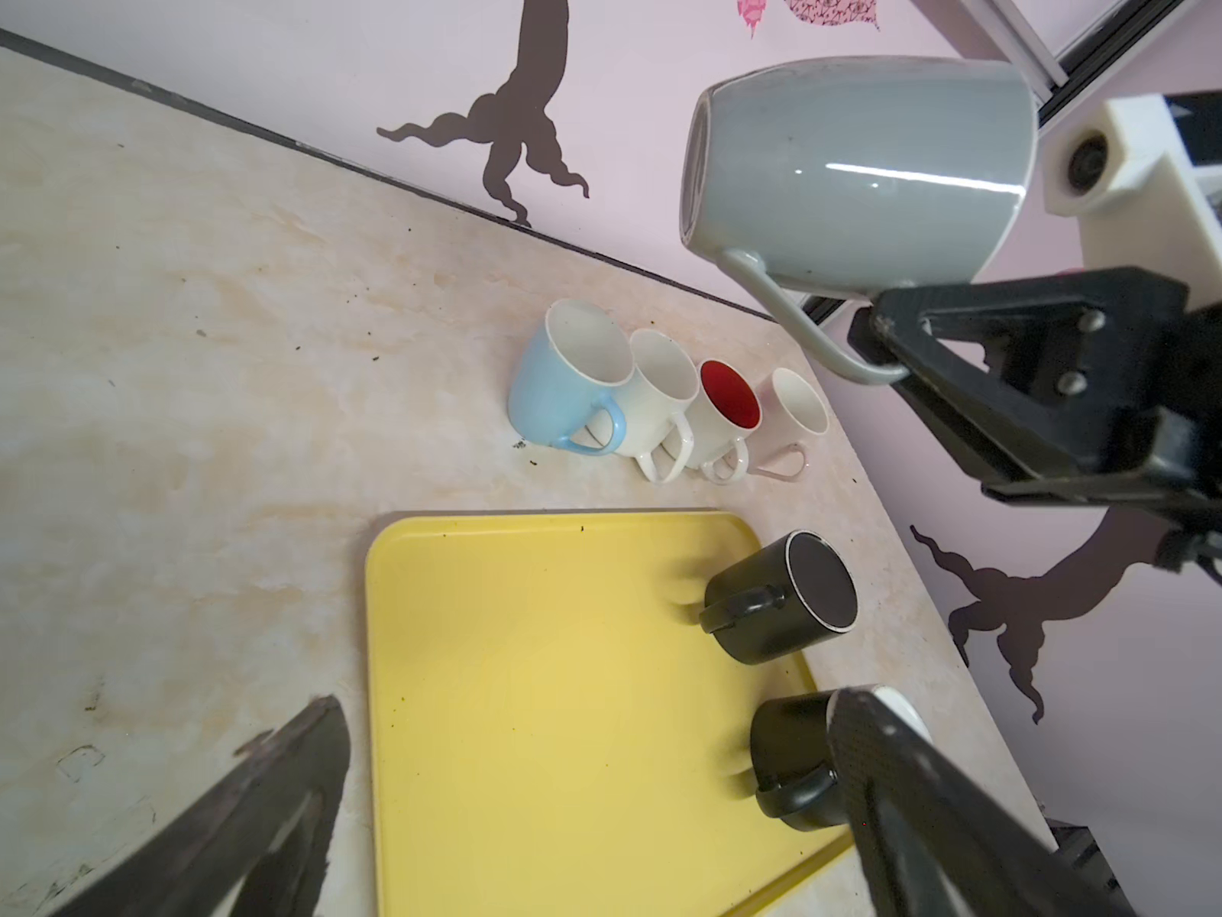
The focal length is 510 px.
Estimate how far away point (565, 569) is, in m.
0.404
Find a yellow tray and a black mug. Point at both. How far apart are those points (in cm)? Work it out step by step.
Yellow tray: pixel (562, 708), depth ≈ 34.7 cm
Black mug: pixel (781, 600), depth ≈ 39.1 cm
Offset in the image plane ≈ 17.5 cm
Depth offset = 39.1 - 34.7 = 4.4 cm
Straight-line distance = √(offset in the image plane² + depth offset²) = √(17.5² + 4.4²) = 18.0 cm
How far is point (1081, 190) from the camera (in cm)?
20.2
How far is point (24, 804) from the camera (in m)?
0.213
